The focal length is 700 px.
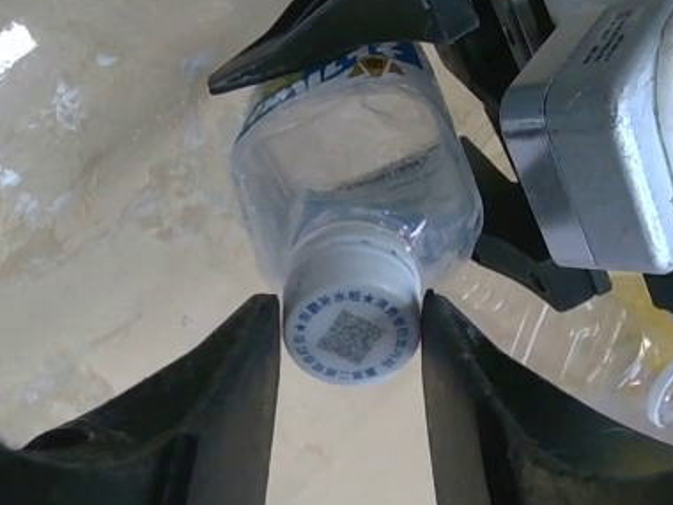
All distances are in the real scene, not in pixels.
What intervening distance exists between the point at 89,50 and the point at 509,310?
261 millimetres

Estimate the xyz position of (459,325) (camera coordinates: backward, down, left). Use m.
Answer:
(-0.123, 0.013, -0.022)

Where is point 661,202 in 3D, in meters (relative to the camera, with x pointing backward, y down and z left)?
(-0.122, -0.009, -0.058)

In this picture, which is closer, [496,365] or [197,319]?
[496,365]

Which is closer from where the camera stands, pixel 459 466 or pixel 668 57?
pixel 459 466

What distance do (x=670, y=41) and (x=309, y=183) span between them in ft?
0.313

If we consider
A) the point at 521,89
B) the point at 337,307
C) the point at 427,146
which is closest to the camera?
the point at 521,89

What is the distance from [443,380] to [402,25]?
0.101 metres

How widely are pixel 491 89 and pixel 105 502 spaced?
7.24 inches

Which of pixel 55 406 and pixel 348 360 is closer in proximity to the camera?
pixel 348 360

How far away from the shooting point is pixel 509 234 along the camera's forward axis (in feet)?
0.700

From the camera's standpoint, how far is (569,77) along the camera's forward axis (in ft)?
0.390

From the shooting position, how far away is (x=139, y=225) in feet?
1.307

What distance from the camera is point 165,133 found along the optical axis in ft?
1.260

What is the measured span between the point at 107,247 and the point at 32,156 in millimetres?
66

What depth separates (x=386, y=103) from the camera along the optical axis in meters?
0.183

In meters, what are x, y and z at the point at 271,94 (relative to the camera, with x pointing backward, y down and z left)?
(-0.201, -0.046, 0.019)

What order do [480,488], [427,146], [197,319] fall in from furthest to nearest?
[197,319], [427,146], [480,488]

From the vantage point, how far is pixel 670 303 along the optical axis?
144 millimetres

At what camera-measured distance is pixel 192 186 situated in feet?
1.328

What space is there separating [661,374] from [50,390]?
336 mm

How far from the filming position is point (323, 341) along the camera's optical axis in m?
0.150

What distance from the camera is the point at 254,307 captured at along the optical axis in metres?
0.135
